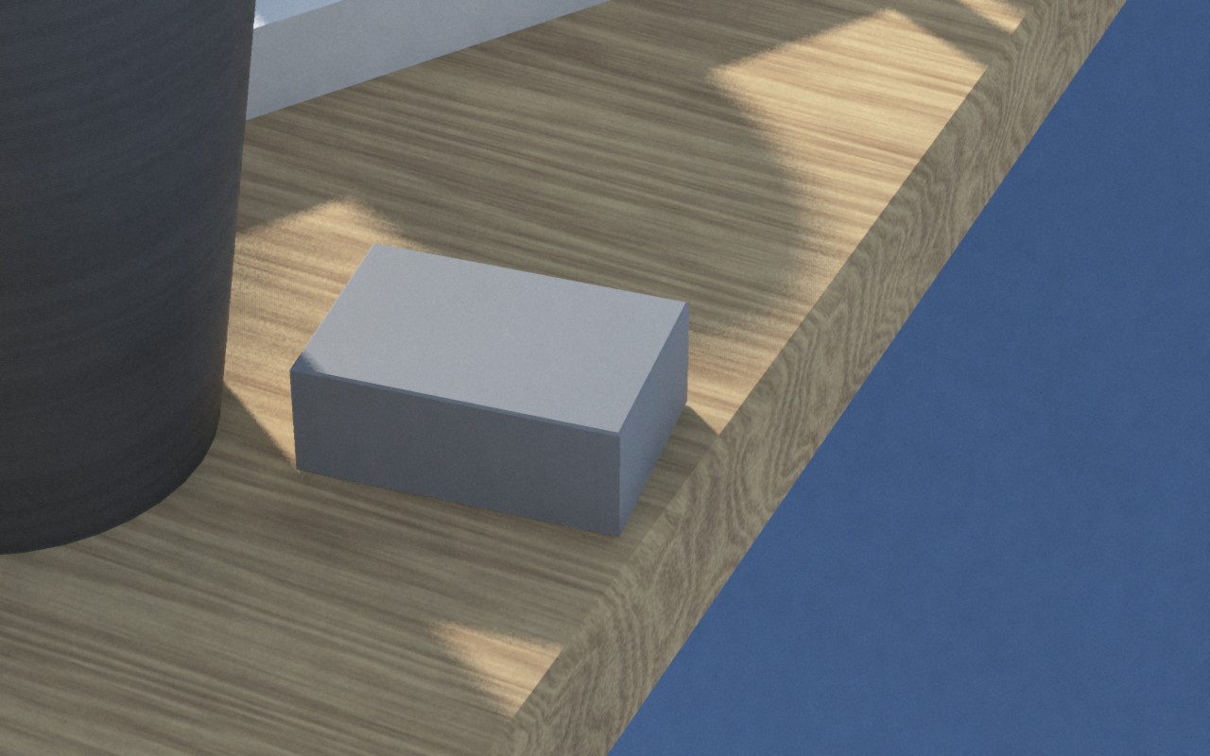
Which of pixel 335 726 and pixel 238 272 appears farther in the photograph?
pixel 238 272

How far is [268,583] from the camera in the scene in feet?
1.552

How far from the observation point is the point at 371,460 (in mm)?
487

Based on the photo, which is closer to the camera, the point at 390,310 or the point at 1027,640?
the point at 390,310

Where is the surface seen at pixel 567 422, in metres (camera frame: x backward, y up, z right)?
(-0.472, -0.006, -0.005)

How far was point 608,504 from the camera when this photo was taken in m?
0.478

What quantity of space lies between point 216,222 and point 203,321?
0.054 ft

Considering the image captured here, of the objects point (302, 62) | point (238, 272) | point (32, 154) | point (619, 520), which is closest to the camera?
point (32, 154)

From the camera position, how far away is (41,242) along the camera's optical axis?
0.439 m

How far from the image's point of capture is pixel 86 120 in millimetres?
429

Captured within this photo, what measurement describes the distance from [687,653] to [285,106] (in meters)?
0.820

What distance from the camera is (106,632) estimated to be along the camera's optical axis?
1.525 feet

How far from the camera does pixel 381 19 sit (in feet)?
1.882

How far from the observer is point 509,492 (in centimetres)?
48.2

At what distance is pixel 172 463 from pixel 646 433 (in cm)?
6.9

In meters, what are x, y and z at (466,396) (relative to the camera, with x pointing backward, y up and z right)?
(-0.476, -0.003, -0.020)

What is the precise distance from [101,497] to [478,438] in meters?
0.054

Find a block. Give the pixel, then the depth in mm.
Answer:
[492,387], 478 mm
